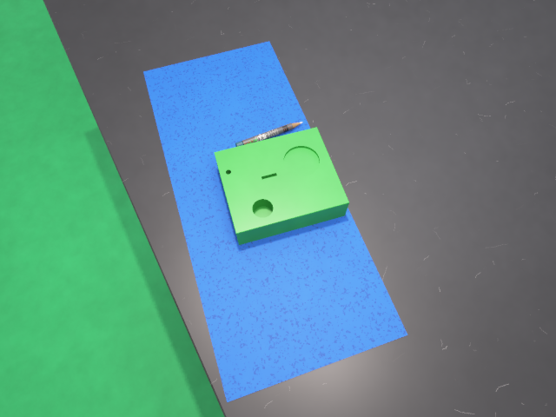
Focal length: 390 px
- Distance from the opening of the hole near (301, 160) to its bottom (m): 0.004 m
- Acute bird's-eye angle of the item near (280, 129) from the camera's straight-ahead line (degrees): 66°
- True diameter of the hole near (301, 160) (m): 0.049 m
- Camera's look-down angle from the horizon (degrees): 63°
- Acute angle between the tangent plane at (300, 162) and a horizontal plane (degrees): 0°
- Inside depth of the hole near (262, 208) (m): 0.021 m
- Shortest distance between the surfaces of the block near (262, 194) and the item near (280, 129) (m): 0.020 m
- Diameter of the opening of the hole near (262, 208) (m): 0.027 m
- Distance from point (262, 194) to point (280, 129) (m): 0.133 m
